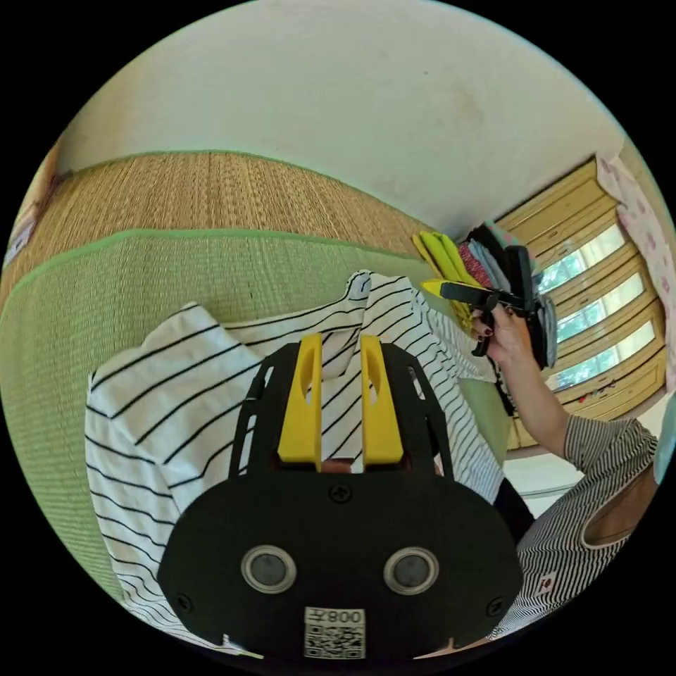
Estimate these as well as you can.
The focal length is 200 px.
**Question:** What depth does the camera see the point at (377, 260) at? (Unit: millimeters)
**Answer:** 409 millimeters.

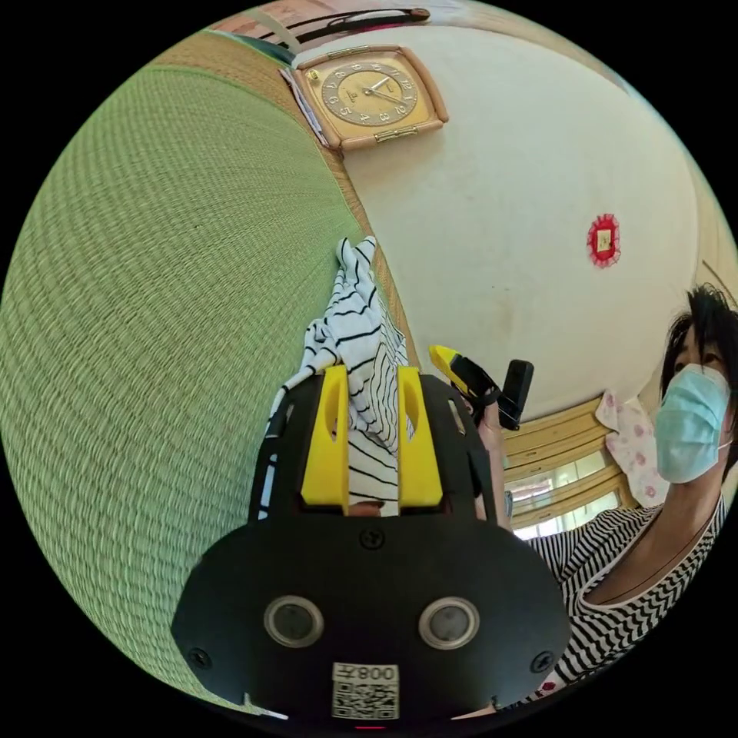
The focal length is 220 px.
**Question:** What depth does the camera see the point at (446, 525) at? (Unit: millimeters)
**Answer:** 49 millimeters.

